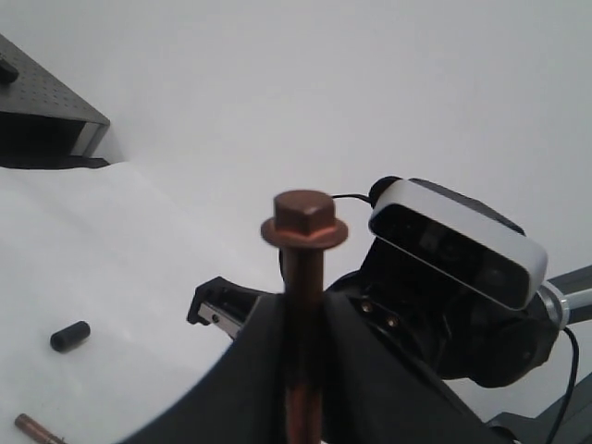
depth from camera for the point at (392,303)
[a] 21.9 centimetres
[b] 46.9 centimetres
a
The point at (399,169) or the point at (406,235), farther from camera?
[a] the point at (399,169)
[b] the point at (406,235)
a
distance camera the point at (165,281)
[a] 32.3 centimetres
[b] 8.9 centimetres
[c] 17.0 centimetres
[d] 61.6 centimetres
d
